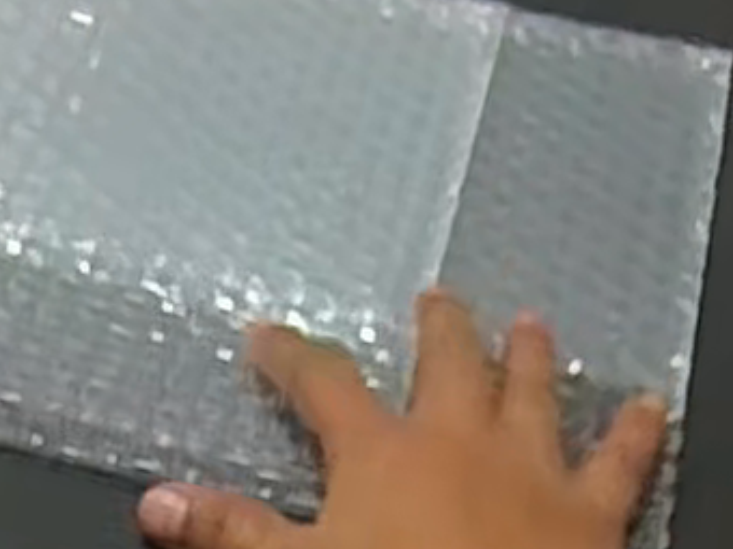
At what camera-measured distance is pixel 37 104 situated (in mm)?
542

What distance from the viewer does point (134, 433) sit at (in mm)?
472

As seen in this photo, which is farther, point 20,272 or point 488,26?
point 488,26

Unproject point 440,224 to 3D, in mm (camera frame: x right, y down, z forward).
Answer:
(24, -16, 536)

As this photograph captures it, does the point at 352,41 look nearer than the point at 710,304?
No

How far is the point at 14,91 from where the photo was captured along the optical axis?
543mm

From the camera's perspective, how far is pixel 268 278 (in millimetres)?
508

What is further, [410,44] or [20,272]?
[410,44]

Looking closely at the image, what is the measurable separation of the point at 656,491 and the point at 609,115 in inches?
6.38

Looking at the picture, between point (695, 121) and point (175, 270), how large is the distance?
199 millimetres

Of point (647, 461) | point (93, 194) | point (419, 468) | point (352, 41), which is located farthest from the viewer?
point (352, 41)

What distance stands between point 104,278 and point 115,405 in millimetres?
46

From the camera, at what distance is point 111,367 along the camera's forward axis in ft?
1.602

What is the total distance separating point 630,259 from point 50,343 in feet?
0.611

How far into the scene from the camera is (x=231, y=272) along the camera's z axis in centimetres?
50.9

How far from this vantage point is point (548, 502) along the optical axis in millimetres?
438

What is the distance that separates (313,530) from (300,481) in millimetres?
37

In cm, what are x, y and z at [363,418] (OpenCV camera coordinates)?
(-0.1, 3.8, 43.8)

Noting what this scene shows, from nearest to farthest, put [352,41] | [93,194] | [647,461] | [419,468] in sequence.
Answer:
[419,468]
[647,461]
[93,194]
[352,41]

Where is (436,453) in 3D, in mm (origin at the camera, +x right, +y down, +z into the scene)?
(18, 46, 429)

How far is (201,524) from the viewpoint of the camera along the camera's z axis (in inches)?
17.30

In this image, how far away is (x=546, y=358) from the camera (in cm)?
49.5

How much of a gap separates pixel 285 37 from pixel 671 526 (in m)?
0.219
